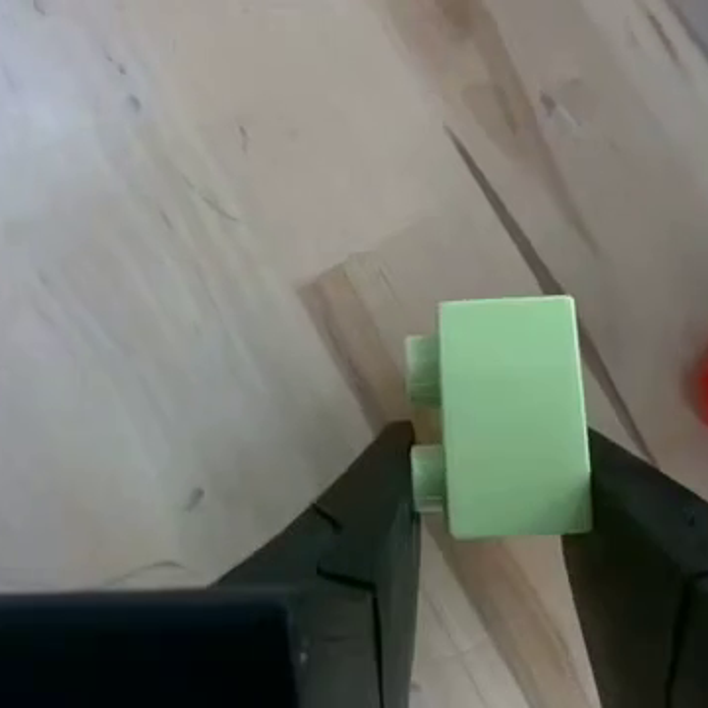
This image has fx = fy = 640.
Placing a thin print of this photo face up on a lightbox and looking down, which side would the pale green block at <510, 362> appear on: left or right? Right
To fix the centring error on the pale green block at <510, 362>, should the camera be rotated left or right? Right
